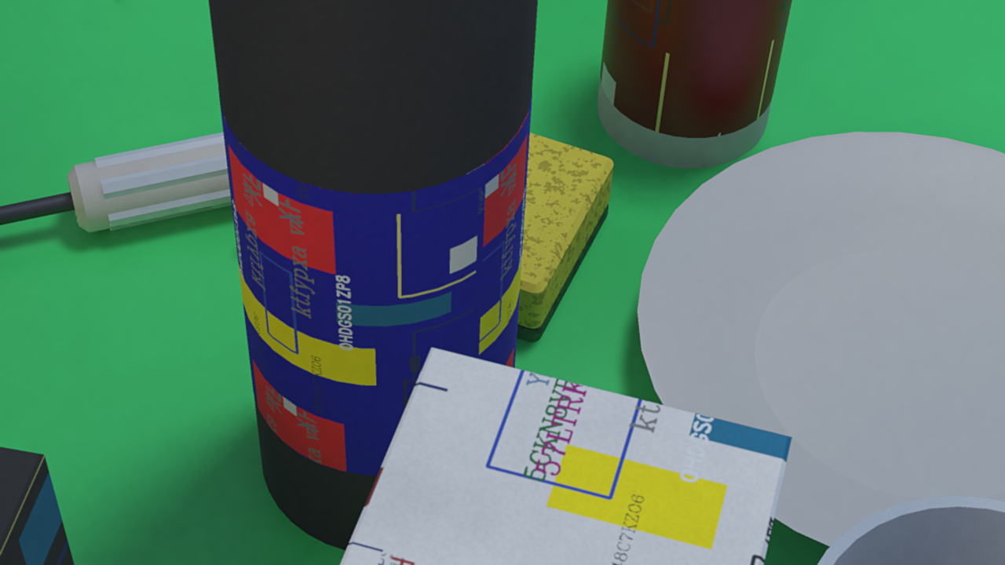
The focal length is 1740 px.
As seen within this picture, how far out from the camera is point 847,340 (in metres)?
0.565

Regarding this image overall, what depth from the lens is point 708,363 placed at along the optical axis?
0.546 m

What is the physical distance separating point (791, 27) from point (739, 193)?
4.64 inches

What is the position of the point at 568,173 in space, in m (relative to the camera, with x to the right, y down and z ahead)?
(0.022, -0.036, 0.579)

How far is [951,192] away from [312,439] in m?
0.252

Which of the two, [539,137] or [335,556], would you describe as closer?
[335,556]

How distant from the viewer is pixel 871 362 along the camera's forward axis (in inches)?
22.02

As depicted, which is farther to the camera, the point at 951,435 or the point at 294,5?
the point at 951,435

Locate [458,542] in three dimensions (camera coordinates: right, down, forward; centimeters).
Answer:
(-0.7, 4.3, 29.0)

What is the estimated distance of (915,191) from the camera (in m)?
0.599

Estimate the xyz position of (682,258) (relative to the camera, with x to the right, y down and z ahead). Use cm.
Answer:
(5.9, -0.8, 56.7)

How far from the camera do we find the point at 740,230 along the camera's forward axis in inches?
22.93

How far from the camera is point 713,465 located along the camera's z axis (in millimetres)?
303

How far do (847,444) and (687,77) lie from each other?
138 millimetres

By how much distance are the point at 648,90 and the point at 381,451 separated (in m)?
0.191

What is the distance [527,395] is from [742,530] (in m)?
0.046

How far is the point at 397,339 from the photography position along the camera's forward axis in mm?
436

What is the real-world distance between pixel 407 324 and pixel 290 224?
0.137ft

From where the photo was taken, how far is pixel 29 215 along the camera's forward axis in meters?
0.577

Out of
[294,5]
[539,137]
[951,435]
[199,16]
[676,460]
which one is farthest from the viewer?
[199,16]

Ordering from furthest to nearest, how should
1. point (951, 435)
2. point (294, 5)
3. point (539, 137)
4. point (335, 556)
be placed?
point (539, 137) > point (951, 435) > point (335, 556) > point (294, 5)

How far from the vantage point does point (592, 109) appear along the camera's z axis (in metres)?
0.641
